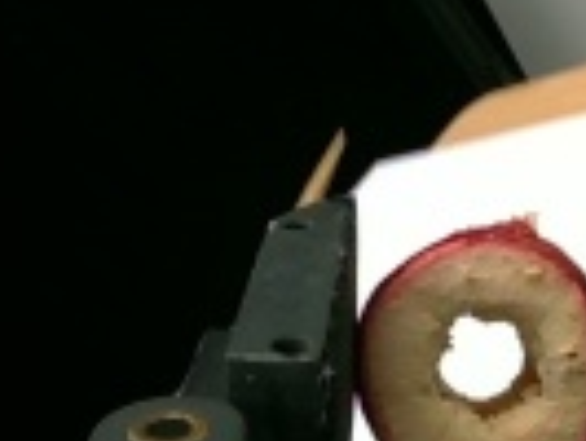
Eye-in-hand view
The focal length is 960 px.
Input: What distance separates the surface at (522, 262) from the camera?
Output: 4.0 in
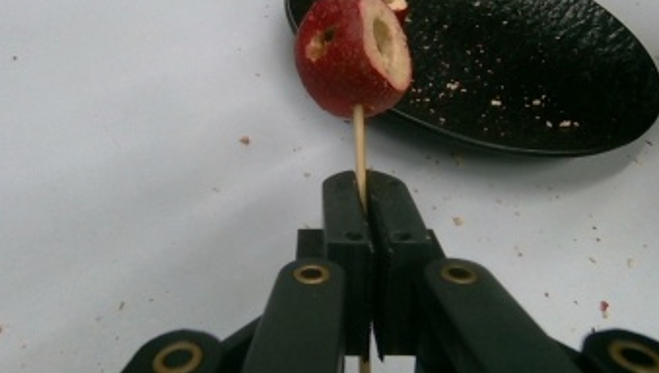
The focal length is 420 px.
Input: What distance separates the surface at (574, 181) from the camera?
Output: 7.9 in
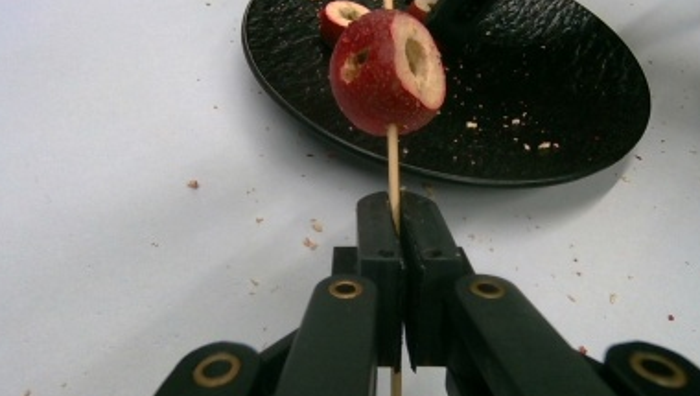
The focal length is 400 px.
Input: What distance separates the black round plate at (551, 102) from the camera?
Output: 7.9 in
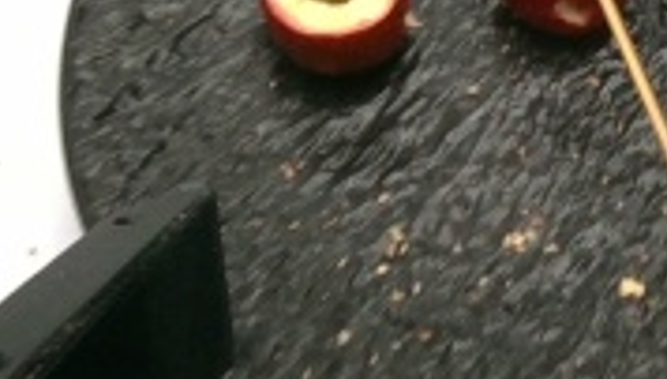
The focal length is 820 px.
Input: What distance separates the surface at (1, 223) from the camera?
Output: 7.3 in
